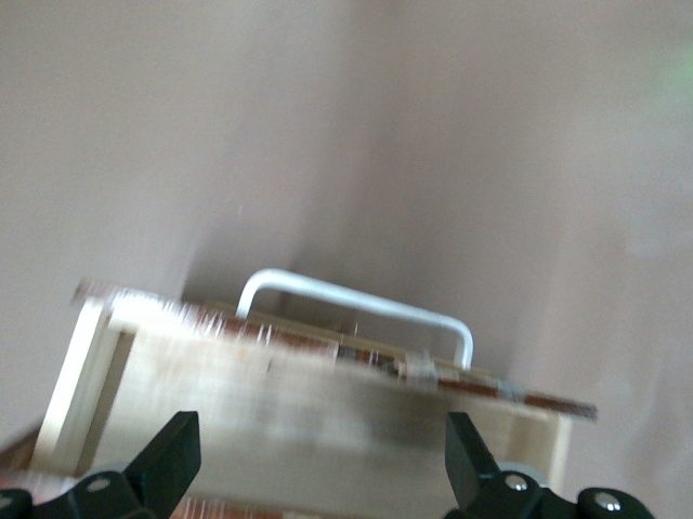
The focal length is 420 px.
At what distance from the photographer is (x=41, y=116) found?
0.38m

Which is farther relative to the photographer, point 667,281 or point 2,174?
point 667,281

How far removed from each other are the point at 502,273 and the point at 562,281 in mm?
80

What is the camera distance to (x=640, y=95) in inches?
21.34

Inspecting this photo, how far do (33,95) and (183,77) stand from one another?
13.4 cm

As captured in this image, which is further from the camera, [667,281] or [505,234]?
[667,281]

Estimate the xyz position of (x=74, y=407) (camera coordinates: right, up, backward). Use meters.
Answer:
(-0.146, -0.076, -0.221)

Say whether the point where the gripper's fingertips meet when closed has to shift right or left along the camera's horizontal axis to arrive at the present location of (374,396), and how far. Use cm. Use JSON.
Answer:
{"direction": "right", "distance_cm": 2.7}

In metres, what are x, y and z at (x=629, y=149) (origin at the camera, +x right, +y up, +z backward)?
(0.358, 0.147, -0.532)

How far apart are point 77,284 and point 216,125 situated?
0.652 feet

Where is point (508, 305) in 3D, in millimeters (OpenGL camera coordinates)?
(181, -47, -479)

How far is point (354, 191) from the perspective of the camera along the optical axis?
445mm

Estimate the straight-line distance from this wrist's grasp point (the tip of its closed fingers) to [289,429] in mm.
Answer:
129

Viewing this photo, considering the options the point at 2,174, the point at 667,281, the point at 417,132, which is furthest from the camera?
the point at 667,281

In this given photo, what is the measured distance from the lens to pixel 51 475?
0.21 meters

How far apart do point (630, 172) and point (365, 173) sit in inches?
13.86

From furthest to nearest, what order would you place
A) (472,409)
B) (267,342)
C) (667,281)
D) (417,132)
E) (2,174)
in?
1. (667,281)
2. (417,132)
3. (2,174)
4. (472,409)
5. (267,342)

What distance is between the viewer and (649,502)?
50.6 cm

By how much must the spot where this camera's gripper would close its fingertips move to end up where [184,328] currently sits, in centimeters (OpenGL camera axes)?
(-7.9, 2.8, -6.2)

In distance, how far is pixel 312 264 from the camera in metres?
0.43

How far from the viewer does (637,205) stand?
1.737 ft

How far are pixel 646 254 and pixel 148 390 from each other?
577 mm

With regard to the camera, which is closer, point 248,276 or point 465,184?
point 248,276

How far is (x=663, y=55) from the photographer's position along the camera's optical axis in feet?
1.82

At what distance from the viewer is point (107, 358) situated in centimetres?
24.7

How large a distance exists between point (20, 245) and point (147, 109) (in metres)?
0.17

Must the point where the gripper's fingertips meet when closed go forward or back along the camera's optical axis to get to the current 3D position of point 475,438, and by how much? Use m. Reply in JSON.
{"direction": "back", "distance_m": 0.038}
